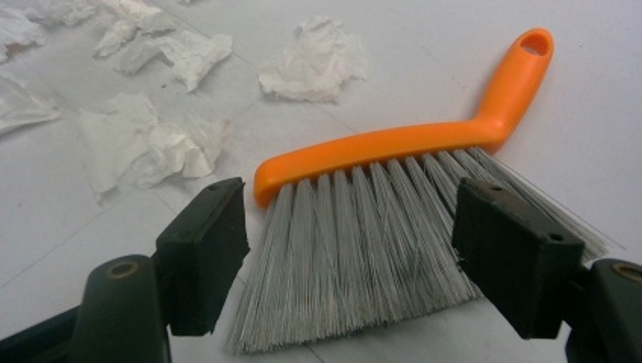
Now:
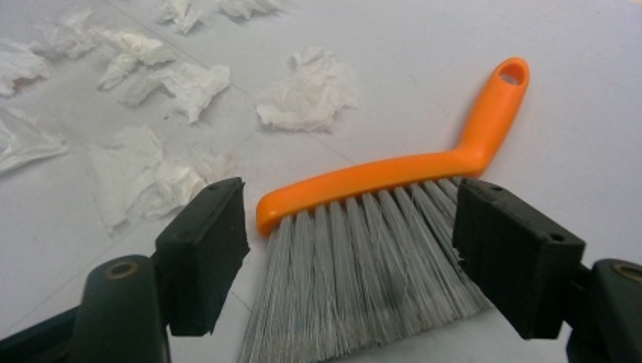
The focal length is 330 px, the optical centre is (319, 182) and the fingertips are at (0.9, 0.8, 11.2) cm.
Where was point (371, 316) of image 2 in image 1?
[377, 292]
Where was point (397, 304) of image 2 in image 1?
[406, 280]
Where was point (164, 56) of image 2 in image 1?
[163, 24]
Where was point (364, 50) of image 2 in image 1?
[374, 21]
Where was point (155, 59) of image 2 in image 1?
[154, 27]
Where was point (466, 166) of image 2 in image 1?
[485, 136]
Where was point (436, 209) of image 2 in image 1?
[450, 180]
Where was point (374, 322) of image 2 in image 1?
[381, 298]
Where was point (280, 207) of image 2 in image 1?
[280, 174]
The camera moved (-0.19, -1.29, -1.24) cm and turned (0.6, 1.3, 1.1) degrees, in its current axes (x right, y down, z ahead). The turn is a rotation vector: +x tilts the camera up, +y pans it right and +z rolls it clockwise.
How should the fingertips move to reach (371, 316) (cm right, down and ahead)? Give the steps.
Same point in image 1: (377, 292)
Lens distortion: small
Without the rotation = (377, 292) rotated by (-0.6, -1.3, -1.1) degrees = (372, 294)
Disparity in y = 294 − 316 = -22 px
Pixels from centre = 294 − 182 = 112 px
Depth = (focal length × move down − pixels from centre × move ahead) ÷ disparity = (330 × (-1.29) − 112 × (-1.24)) ÷ (-22) = (-425.7 − (-138.88)) ÷ (-22) = -286.82 ÷ (-22) = 13.0 cm
Right of the camera = (x − centre x) × depth ÷ focal length = (371 − 319) × 13.0 ÷ 330 = 2.0 cm
Down from the camera = (y − centre y) × depth ÷ focal length = (316 − 182) × 13.0 ÷ 330 = 5.3 cm
Offset = (right, down, depth) − fingertips = (2.0, 5.3, 13.0) − (0.9, 0.8, 11.2) = (1.1, 4.5, 1.8) cm
Would the fingertips close on that exact spot? no
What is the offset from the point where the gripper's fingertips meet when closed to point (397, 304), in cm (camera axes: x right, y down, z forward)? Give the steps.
Same point in image 1: (406, 280)
Lens distortion: small
Without the rotation = (406, 280) rotated by (-0.6, -1.3, -1.1) degrees = (400, 282)
Disparity in y = 282 − 304 = -22 px
Pixels from centre = 282 − 182 = 100 px
Depth = (focal length × move down − pixels from centre × move ahead) ÷ disparity = (330 × (-1.29) − 100 × (-1.24)) ÷ (-22) = (-425.7 − (-124)) ÷ (-22) = -301.7 ÷ (-22) = 13.7 cm
Right of the camera = (x − centre x) × depth ÷ focal length = (397 − 319) × 13.7 ÷ 330 = 3.2 cm
Down from the camera = (y − centre y) × depth ÷ focal length = (304 − 182) × 13.7 ÷ 330 = 5.1 cm
Offset = (right, down, depth) − fingertips = (3.2, 5.1, 13.7) − (0.9, 0.8, 11.2) = (2.3, 4.3, 2.5) cm
Would the fingertips close on that exact spot? no
